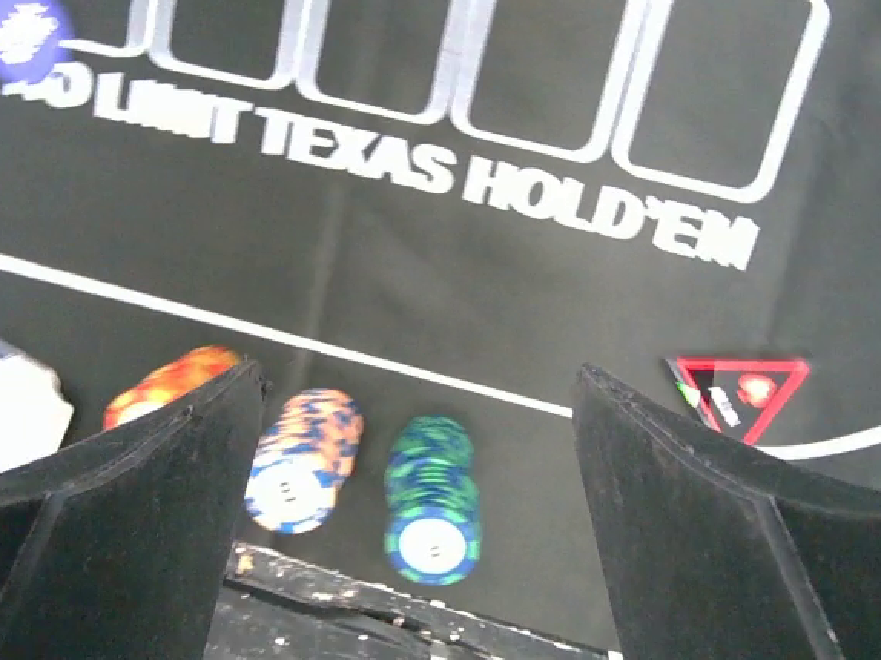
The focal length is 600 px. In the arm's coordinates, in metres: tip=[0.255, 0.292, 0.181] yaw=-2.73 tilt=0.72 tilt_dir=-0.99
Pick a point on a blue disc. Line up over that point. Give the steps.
Blue disc: at (22, 23)
Where the gripper would land: (462, 286)
Gap right in the image ≈ -0.230 m
Gap up in the image ≈ 0.134 m
Image right, in the arm's axes = (cos(yaw), sin(yaw)) = (cos(-2.73), sin(-2.73)) = (-0.916, -0.400)
Image up, in the arm's axes = (-sin(yaw), cos(yaw)) = (0.400, -0.916)
Move = gap right * image right + gap up * image up = -0.230 * (-0.916, -0.400) + 0.134 * (0.400, -0.916) = (0.264, -0.031) m
Goal = tip + move = (0.255, 0.292) + (0.264, -0.031) = (0.519, 0.261) m
Length of the move = sqrt(0.264^2 + (-0.031)^2) = 0.266 m
Already lined up (within 0.02 m)? 0.266 >= 0.02, so no
